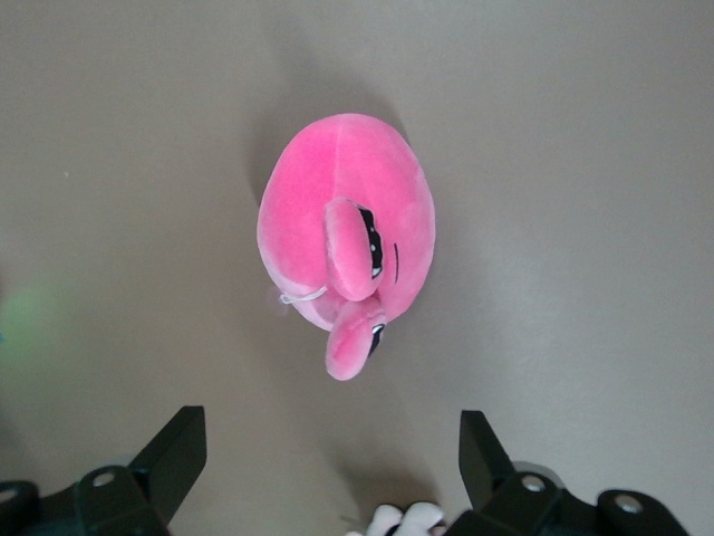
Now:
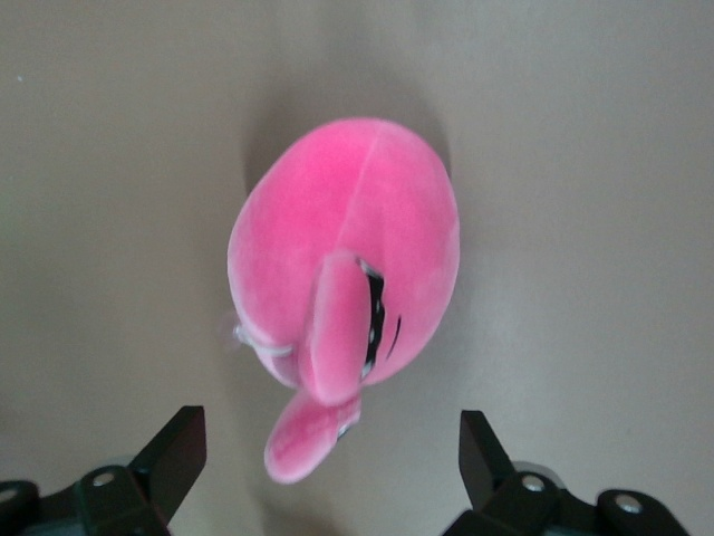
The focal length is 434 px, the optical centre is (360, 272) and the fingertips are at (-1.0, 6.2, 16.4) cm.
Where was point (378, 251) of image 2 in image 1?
[364, 198]
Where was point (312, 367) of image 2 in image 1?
[337, 270]
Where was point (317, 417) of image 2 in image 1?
[354, 320]
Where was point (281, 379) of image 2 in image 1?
[323, 323]
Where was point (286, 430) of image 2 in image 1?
[335, 336]
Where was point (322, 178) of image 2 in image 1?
[310, 163]
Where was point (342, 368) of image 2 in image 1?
[356, 266]
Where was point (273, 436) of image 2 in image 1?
[329, 344]
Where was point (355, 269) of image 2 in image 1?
[348, 204]
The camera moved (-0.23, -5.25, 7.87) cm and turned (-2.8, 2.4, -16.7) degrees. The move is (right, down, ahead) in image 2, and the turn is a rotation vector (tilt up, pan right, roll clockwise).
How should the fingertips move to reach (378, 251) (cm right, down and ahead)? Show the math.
In image 1: (364, 198)
Lens distortion: small
Corrected for the turn = (364, 198) rotated by (2.8, -2.4, 16.7) degrees = (370, 178)
Parallax in y = 178 - 251 = -73 px
Pixels from centre = 178 - 272 = -94 px
Depth = (focal length * move down - pixels from centre * move ahead) / parallax = (434 * (-5.25) - (-94) * 7.87) / (-73) = (-2278.5 - (-739.78)) / (-73) = -1538.72 / (-73) = 21.1 cm
Right of the camera = (x - centre x) * depth / focal length = (378 - 360) * 21.1 / 434 = 0.9 cm
Down from the camera = (y - centre y) * depth / focal length = (251 - 272) * 21.1 / 434 = -1.0 cm
Offset = (right, down, depth) - fingertips = (0.9, -1.0, 21.1) - (-1.0, 6.2, 16.4) = (1.9, -7.2, 4.7) cm
Would closing now pinch that exact spot? no
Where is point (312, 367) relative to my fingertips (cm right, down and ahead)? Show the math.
In image 1: (337, 270)
Lens distortion: small
Corrected for the turn = (337, 270) rotated by (2.8, -2.4, 16.7) degrees = (324, 240)
Parallax in y = 240 - 367 = -127 px
Pixels from centre = 240 - 272 = -32 px
Depth = (focal length * move down - pixels from centre * move ahead) / parallax = (434 * (-5.25) - (-32) * 7.87) / (-127) = (-2278.5 - (-251.84)) / (-127) = -2026.66 / (-127) = 16.0 cm
Right of the camera = (x - centre x) * depth / focal length = (312 - 360) * 16.0 / 434 = -1.8 cm
Down from the camera = (y - centre y) * depth / focal length = (367 - 272) * 16.0 / 434 = 3.5 cm
Offset = (right, down, depth) - fingertips = (-1.8, 3.5, 16.0) - (-1.0, 6.2, 16.4) = (-0.8, -2.7, -0.4) cm
Would closing now pinch that exact spot? no
